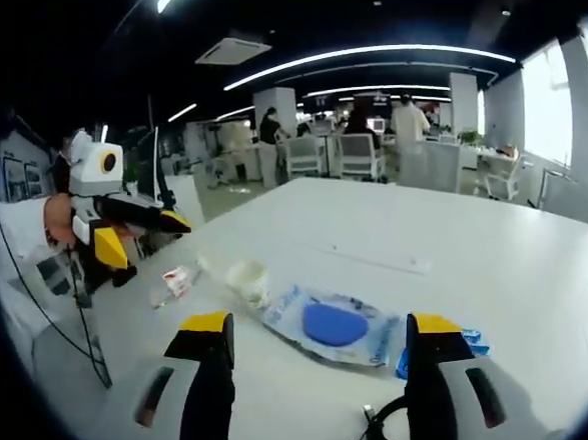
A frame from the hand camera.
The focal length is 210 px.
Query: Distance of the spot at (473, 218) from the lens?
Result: 530 millimetres
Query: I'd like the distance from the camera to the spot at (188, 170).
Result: 4403 millimetres
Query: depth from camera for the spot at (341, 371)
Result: 232 millimetres
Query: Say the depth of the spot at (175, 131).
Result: 4241 millimetres
